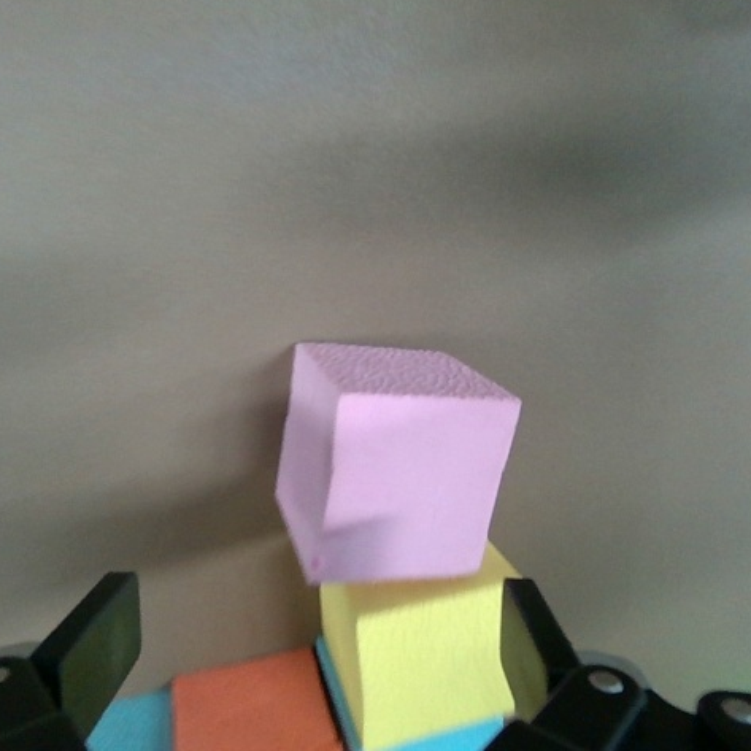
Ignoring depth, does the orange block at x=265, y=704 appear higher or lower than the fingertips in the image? lower
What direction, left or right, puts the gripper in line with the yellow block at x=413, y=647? right
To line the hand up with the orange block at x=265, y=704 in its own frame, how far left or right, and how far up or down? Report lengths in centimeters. 2.8 cm to the left / 7.7 cm down
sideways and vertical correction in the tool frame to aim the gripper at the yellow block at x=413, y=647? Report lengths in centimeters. 2.8 cm to the right / 3.4 cm down
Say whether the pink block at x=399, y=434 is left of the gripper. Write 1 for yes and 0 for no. 0
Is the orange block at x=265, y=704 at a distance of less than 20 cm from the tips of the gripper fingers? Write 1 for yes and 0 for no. 1
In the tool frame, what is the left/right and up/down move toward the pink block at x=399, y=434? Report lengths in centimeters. 2.2 cm to the right / 4.4 cm up
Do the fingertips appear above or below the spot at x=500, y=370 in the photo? below
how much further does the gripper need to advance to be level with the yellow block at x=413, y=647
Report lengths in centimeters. around 4.2 cm
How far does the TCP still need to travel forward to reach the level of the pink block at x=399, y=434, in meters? around 0.020 m
